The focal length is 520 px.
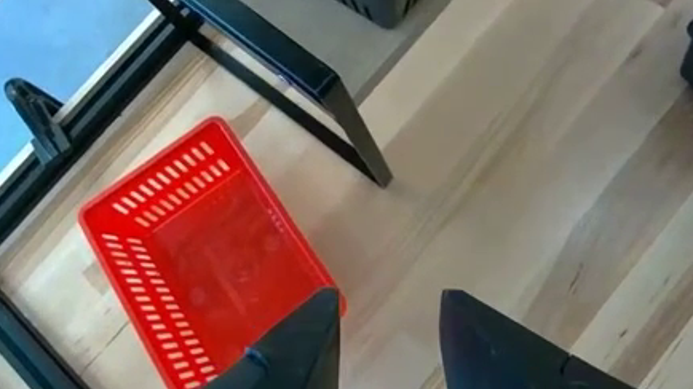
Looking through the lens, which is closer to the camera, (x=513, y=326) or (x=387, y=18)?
(x=513, y=326)

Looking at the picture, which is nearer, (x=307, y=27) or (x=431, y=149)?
(x=307, y=27)

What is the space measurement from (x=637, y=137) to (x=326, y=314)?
337 millimetres

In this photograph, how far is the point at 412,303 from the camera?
0.343 metres

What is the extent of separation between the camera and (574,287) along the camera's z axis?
331 millimetres

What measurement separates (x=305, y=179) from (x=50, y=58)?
4.641 ft

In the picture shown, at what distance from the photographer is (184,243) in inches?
14.79

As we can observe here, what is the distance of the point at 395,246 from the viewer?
35.5 cm

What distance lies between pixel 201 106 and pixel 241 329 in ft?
0.574

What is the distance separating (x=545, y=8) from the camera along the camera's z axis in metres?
0.388

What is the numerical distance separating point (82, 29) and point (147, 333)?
1438 mm

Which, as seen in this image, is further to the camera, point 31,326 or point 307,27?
point 31,326

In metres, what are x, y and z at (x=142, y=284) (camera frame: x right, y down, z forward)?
(-0.134, 0.060, 0.339)

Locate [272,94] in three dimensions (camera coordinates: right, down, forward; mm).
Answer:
(-56, -75, 398)

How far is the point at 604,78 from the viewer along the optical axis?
1.202 ft

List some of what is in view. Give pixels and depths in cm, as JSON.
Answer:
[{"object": "red basket", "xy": [203, 259], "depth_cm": 37.0}]

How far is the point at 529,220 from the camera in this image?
34.7 centimetres

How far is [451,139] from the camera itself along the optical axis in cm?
37.1
